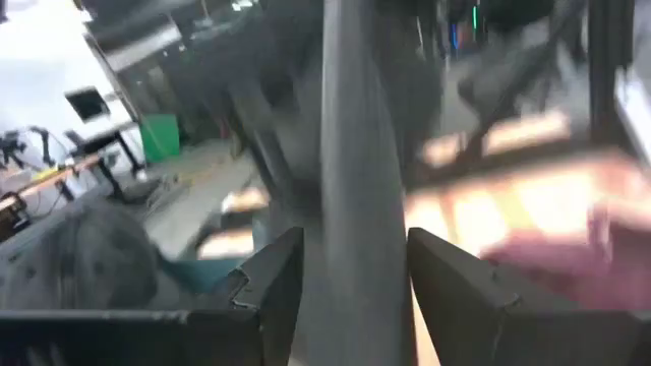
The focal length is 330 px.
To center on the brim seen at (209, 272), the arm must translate left.
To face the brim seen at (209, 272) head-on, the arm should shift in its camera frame down.
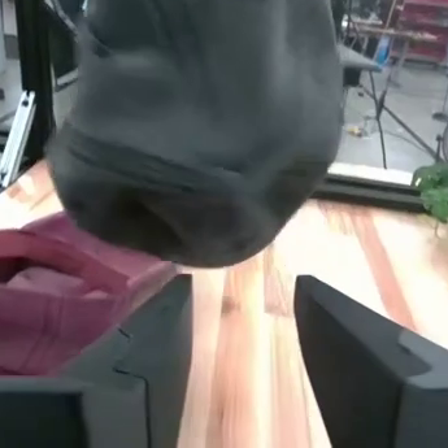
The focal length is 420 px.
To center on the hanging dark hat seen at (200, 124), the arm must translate left.
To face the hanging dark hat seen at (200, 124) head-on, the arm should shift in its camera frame up.
